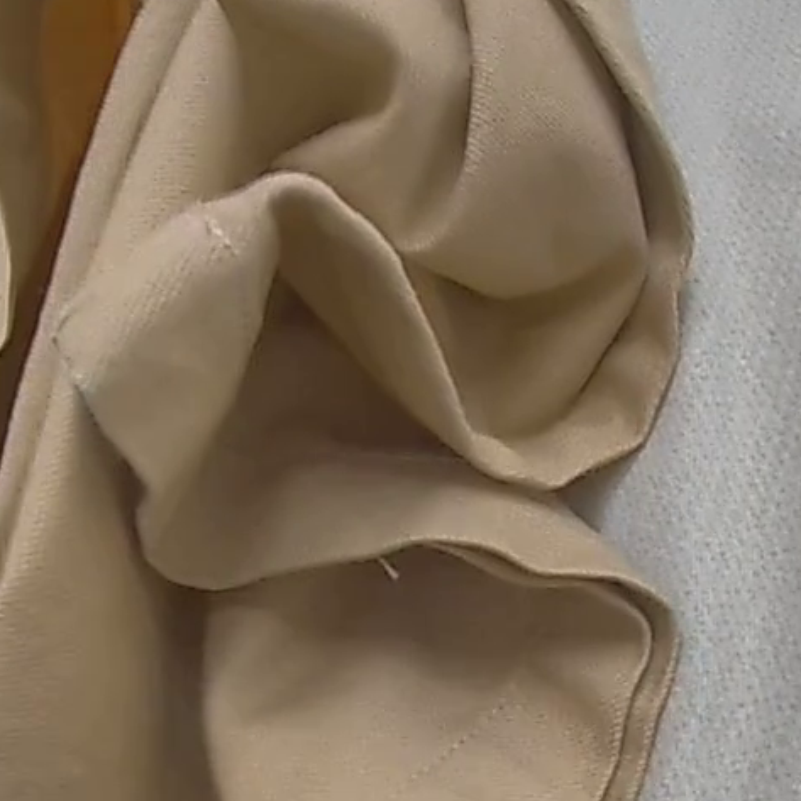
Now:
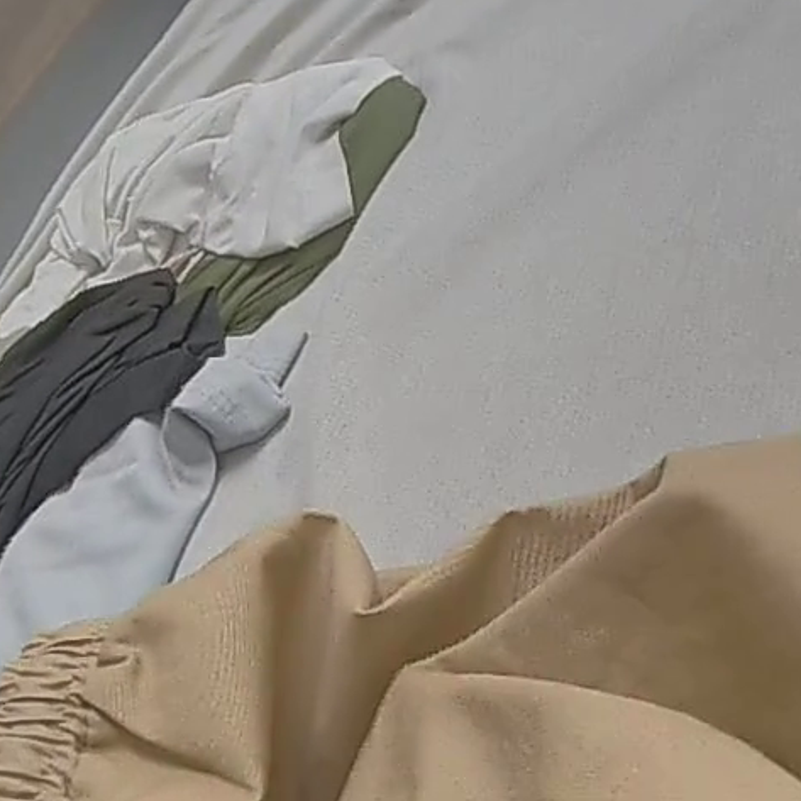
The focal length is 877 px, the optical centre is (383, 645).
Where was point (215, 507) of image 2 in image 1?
hidden
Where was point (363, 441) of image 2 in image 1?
out of view
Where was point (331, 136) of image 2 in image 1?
out of view
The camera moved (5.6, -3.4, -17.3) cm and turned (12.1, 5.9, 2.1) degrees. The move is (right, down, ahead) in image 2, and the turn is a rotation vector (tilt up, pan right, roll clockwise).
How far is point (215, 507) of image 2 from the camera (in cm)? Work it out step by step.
Same point in image 1: hidden, so can't triangulate
Depth by eye ~ 39.7 cm
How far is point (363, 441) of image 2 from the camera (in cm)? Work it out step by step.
Same point in image 1: out of view, so can't triangulate
Depth by eye ~ 34.5 cm
